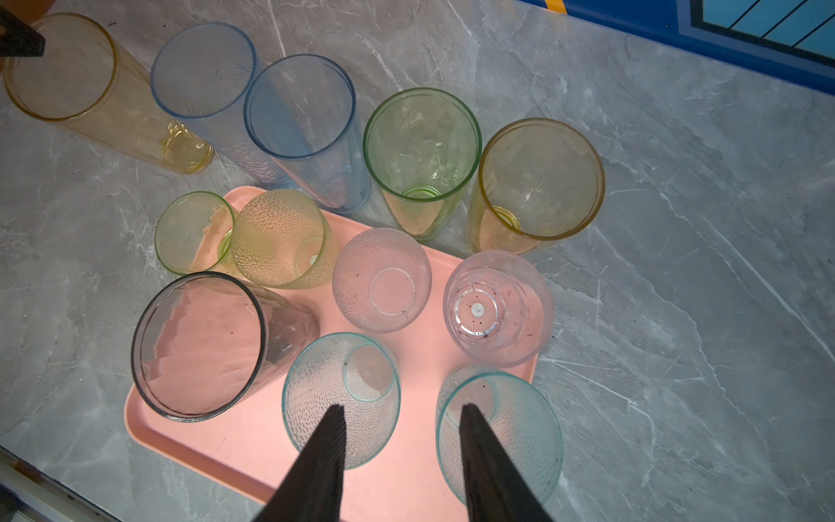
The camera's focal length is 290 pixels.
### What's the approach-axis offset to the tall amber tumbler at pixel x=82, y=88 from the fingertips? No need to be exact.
~23 centimeters

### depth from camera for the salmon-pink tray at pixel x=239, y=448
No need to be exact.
~30 centimeters

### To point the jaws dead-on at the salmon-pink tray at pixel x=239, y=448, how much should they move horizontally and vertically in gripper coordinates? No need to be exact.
left 17 centimeters / down 21 centimeters

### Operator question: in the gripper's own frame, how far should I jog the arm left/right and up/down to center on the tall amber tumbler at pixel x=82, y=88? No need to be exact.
left 29 centimeters / up 10 centimeters

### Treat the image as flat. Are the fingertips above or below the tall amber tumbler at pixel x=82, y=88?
below

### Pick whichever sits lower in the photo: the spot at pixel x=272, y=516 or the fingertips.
the spot at pixel x=272, y=516

